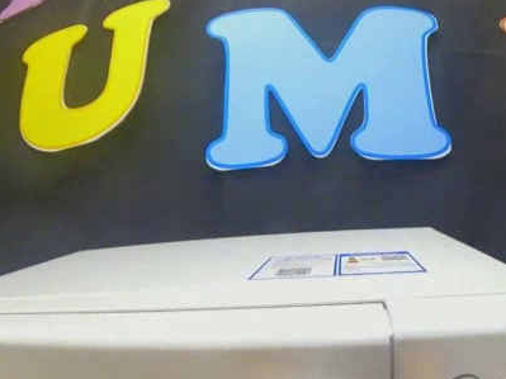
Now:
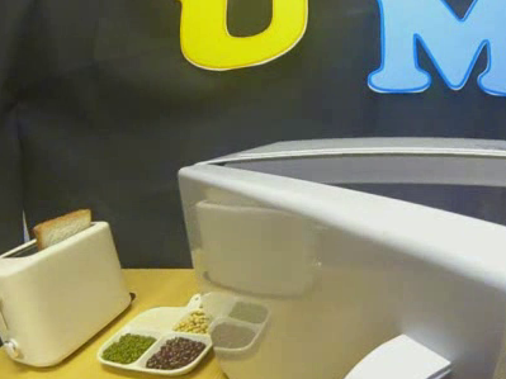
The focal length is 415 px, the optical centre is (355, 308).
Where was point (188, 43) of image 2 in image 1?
[25, 118]
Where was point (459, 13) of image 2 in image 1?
[328, 50]
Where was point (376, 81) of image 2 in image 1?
[216, 155]
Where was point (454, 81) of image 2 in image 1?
[318, 146]
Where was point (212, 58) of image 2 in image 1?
[44, 137]
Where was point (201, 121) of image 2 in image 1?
[36, 211]
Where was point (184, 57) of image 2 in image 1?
[21, 136]
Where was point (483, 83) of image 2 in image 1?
[358, 143]
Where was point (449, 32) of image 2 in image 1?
[313, 77]
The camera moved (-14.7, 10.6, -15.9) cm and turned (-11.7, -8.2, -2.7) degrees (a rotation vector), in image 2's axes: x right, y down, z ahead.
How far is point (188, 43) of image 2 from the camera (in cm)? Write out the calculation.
In image 1: (25, 118)
Lens distortion: too large to triangulate
Depth: about 62.1 cm
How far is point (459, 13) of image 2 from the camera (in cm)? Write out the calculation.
In image 1: (328, 50)
Lens distortion: too large to triangulate
Depth: about 56.4 cm
